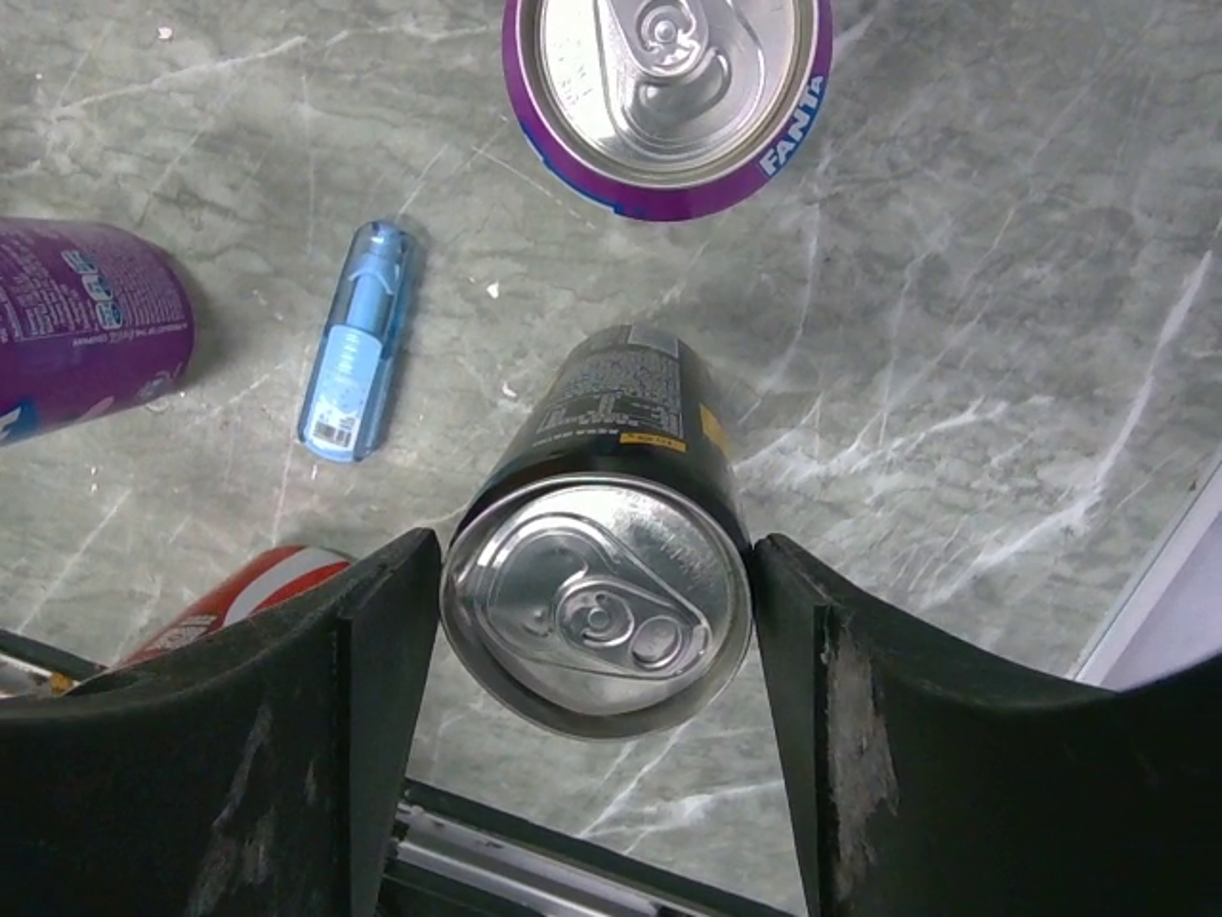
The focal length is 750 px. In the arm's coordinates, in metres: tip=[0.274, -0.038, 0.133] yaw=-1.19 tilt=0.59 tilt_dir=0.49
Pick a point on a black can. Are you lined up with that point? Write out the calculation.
Black can: at (596, 616)
Going straight down, the gripper lands at: (609, 537)
Gap right in the image ≈ 0.000 m
Gap up in the image ≈ -0.005 m
Image right, in the arm's axes = (cos(yaw), sin(yaw)) = (cos(-1.19), sin(-1.19)) = (0.372, -0.928)
Image up, in the arm's axes = (-sin(yaw), cos(yaw)) = (0.928, 0.372)
Move = gap right × image right + gap up × image up = 0.000 × (0.372, -0.928) + (-0.005) × (0.928, 0.372) = (-0.005, -0.002) m
New position = tip + move = (0.274, -0.038) + (-0.005, -0.002) = (0.269, -0.040) m
Distance to move = √((-0.005)² + (-0.002)²) = 0.005 m
Lined up (within 0.02 m)? 0.005 < 0.02, so yes
